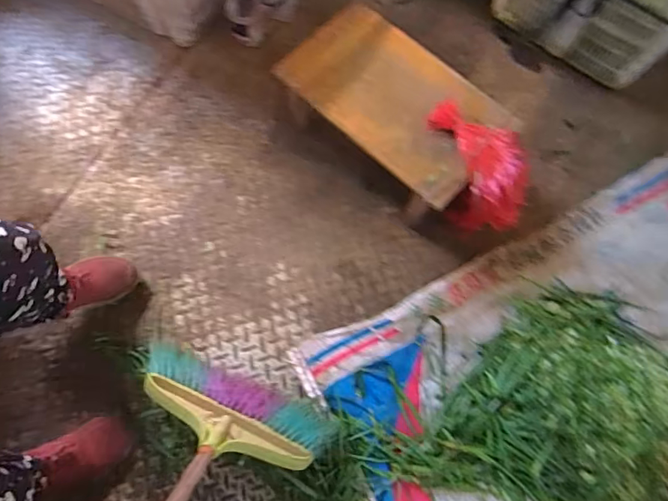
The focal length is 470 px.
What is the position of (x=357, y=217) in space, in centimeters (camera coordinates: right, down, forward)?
(5.3, -7.5, 106.9)

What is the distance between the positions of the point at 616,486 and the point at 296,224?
815 millimetres

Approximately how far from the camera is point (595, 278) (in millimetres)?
1017

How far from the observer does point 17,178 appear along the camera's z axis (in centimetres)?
108.0

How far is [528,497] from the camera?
0.879 metres

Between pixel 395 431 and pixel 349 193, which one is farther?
pixel 349 193

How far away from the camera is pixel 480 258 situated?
1.035m

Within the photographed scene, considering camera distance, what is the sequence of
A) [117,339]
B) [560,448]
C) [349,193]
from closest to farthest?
1. [560,448]
2. [117,339]
3. [349,193]

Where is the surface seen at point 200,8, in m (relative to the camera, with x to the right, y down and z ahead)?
(-0.315, -0.569, 1.098)

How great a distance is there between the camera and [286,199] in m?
1.083

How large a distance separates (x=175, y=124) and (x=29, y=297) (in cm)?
68.0

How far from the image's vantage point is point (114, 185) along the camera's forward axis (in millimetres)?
1071

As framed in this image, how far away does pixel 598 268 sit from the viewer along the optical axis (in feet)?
3.359

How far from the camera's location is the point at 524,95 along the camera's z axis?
1166 millimetres

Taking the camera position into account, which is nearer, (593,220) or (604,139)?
(593,220)

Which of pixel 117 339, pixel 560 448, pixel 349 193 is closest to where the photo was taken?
pixel 560 448

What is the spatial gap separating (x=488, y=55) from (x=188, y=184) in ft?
2.668

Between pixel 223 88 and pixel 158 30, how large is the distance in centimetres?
20.6

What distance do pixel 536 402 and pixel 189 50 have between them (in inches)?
44.09

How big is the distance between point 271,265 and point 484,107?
549 mm

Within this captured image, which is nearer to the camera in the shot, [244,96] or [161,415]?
[161,415]

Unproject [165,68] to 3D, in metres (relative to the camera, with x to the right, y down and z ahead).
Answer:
(-0.418, -0.452, 1.156)

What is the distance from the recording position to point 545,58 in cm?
118.7
